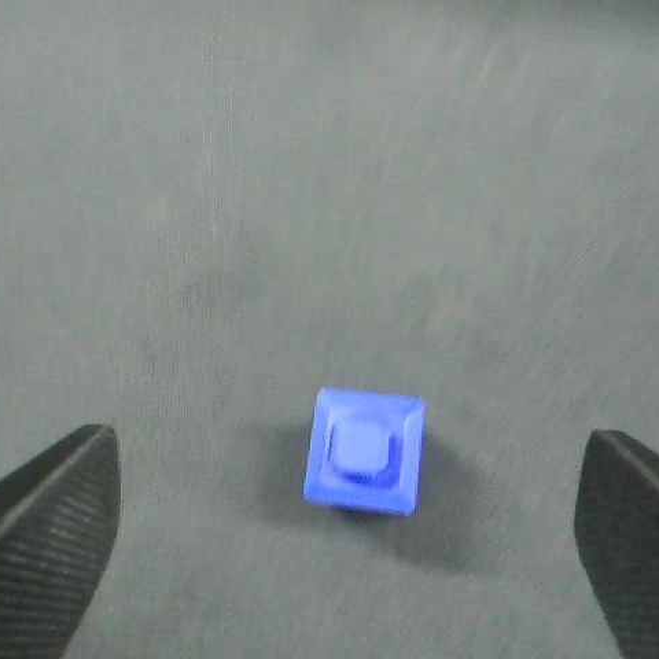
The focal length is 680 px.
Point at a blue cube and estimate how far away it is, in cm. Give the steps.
Position in the image: (365, 442)
Endpoints: (358, 508), (372, 392)
Size in pixels = √((372 - 358)² + (508 - 392)²) = 117 px
Actual size ≈ 4.9 cm
Distance = focal length × actual size / size in pixels = 680 × 4.9 / 117 = 28.5 cm
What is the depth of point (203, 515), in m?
0.35
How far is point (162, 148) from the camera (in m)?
0.42
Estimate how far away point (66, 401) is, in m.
0.37
